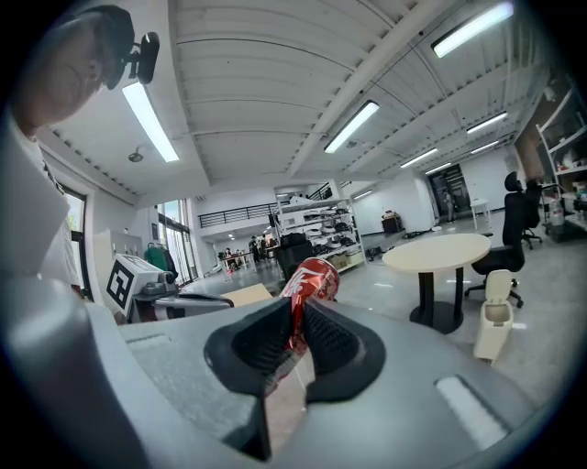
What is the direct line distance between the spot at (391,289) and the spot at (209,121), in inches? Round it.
approx 136 inches
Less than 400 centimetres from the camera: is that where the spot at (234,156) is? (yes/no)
Yes.
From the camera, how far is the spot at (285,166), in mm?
3046 millimetres, roughly.
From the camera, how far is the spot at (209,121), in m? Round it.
1.30 metres, roughly.
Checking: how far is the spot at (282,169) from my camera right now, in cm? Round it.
The depth is 317 centimetres.
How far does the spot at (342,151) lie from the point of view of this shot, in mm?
2873 millimetres or so.
